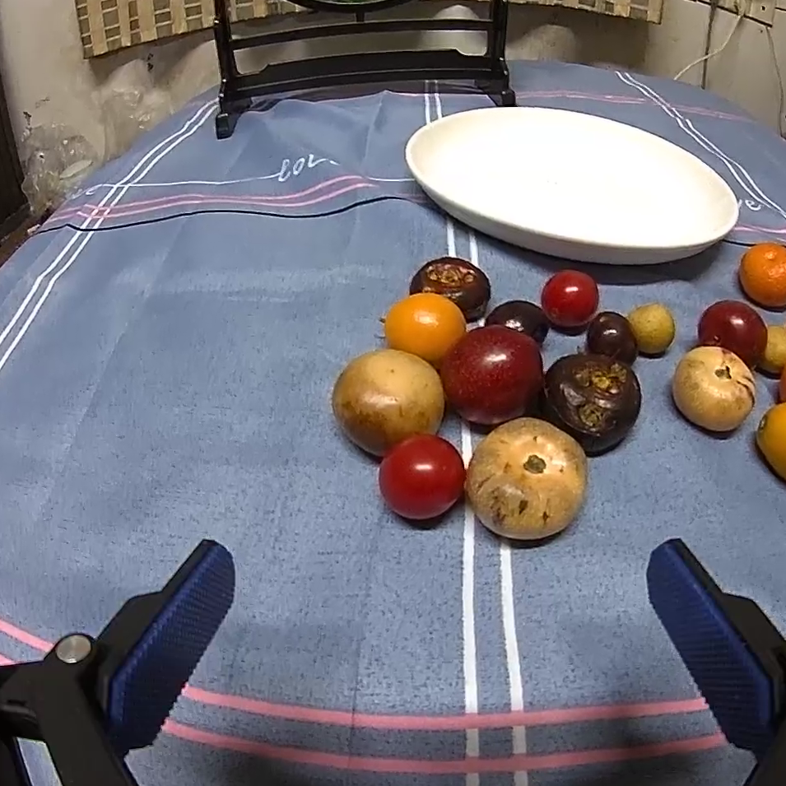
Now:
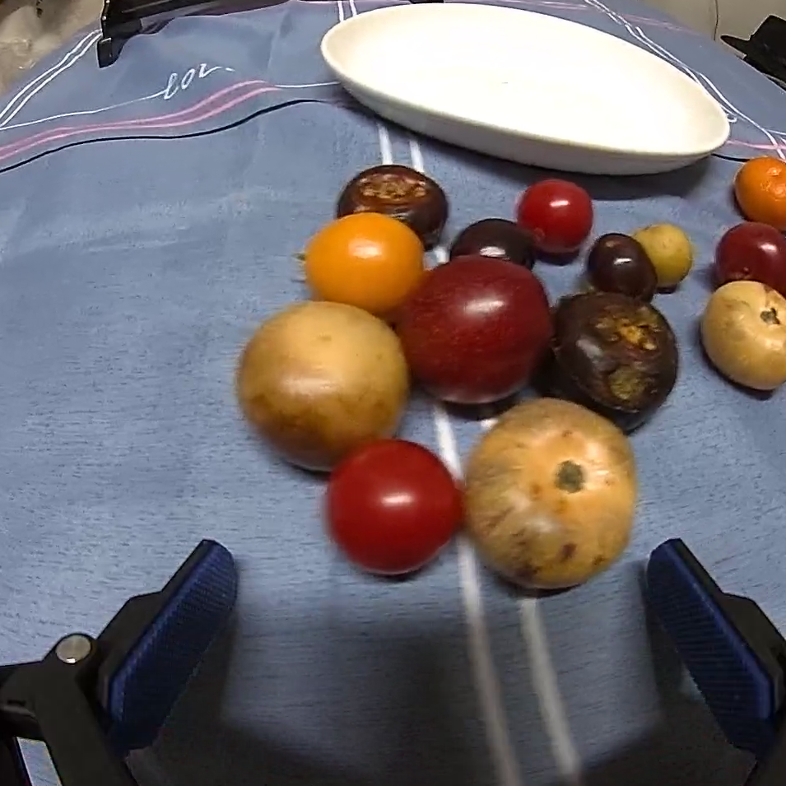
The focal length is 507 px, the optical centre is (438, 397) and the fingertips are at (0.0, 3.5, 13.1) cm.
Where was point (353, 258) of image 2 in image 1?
[416, 323]
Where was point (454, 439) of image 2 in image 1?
[471, 445]
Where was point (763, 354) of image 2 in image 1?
[712, 401]
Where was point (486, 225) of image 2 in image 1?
[513, 304]
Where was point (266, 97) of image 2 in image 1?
[362, 191]
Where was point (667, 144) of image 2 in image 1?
[674, 237]
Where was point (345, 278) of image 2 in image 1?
[409, 336]
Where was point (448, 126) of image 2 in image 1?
[498, 227]
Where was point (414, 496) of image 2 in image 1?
[434, 467]
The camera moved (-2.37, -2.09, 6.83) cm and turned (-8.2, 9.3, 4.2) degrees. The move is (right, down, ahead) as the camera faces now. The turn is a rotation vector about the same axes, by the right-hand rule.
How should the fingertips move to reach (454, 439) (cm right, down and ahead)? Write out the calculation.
In image 1: (471, 445)
Lens distortion: small
With the camera's turn undone = (471, 445) rotated by (8.2, -9.3, -4.2) degrees = (389, 373)
Disparity in y = 373 − 439 = -66 px
Pixels from centre = 373 − 397 = -24 px
Depth = (focal length × move down − pixels from centre × move ahead) ÷ disparity = (507 × (-2.09) − (-24) × 6.83) ÷ (-66) = (-1059.63 − (-163.92)) ÷ (-66) = -895.71 ÷ (-66) = 13.6 cm
Right of the camera = (x − centre x) × depth ÷ focal length = (454 − 438) × 13.6 ÷ 507 = 0.4 cm
Down from the camera = (y − centre y) × depth ÷ focal length = (439 − 397) × 13.6 ÷ 507 = 1.1 cm
From the fingertips = (right, down, depth) − fingertips = (0.4, 1.1, 13.6) − (0.0, 3.5, 13.1) = (0.4, -2.4, 0.5) cm
Between the fingers? no
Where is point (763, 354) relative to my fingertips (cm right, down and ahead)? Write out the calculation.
In image 1: (712, 401)
Lens distortion: too large to triangulate
Estimated depth ≈ 14.4 cm
Right of the camera ≈ 10.9 cm
Down from the camera ≈ -1.4 cm
From the fingertips = (right, down, depth) − fingertips = (10.9, -1.4, 14.4) − (0.0, 3.5, 13.1) = (10.9, -4.9, 1.3) cm
Between the fingers? no
